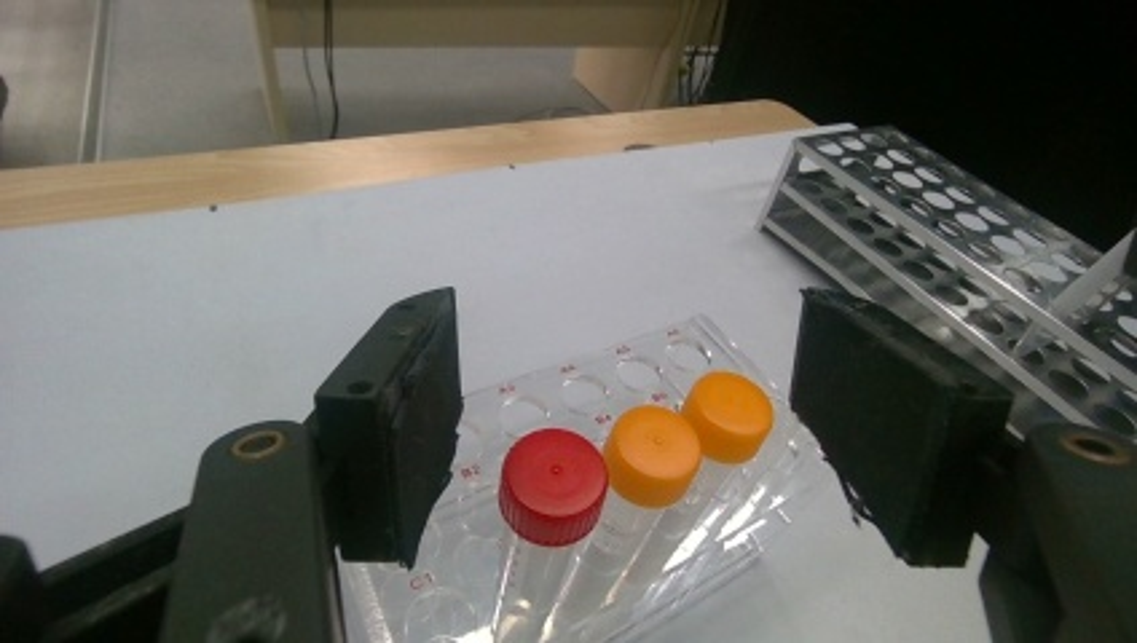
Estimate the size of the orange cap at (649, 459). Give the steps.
True span: about 2.2 cm
Edges: (630, 498), (673, 412)
Span in the image = sqrt((673 - 630)^2 + (498 - 412)^2) = 96 px
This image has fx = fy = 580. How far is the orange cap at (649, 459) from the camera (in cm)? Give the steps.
Distance = focal length * true span / span in the image = 580 * 2.2 / 96 = 13.3 cm
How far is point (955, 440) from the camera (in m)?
0.07
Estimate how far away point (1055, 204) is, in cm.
90.8
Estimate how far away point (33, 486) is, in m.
0.22
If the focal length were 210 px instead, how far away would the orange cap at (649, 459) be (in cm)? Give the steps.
Distance = focal length * true span / span in the image = 210 * 2.2 / 96 = 4.8 cm
